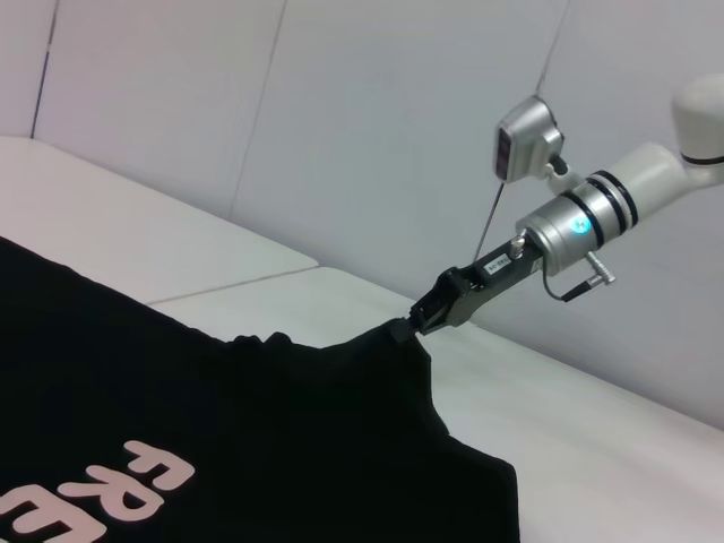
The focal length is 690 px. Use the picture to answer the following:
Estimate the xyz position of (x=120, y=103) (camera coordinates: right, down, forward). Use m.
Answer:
(-0.338, -0.249, 1.004)

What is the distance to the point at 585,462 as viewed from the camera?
583mm

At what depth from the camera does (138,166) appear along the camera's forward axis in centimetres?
101.4

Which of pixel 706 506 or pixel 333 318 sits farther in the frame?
pixel 333 318

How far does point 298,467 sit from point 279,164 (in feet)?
1.87

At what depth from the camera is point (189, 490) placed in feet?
1.25

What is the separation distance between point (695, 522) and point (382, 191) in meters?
0.51

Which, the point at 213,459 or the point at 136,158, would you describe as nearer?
the point at 213,459

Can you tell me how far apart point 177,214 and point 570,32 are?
0.54 meters

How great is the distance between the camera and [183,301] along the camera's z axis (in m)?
0.65

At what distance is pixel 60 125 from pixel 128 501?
0.84 m

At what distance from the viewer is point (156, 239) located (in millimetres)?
801

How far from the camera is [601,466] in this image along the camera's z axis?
585 mm

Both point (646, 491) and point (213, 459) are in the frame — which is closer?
point (213, 459)

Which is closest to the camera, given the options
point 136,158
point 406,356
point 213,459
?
point 213,459

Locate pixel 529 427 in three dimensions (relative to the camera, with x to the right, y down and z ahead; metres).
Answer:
(0.156, 0.135, 0.616)

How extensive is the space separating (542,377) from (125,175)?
660 mm

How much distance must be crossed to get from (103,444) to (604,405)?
20.83 inches

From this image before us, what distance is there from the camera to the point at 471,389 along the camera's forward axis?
66.2 cm

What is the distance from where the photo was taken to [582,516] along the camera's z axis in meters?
0.49

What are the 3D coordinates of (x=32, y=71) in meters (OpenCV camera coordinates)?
(-0.475, -0.300, 1.027)

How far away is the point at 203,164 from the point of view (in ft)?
3.19

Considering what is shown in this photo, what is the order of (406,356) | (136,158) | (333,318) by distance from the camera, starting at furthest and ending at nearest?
(136,158), (333,318), (406,356)
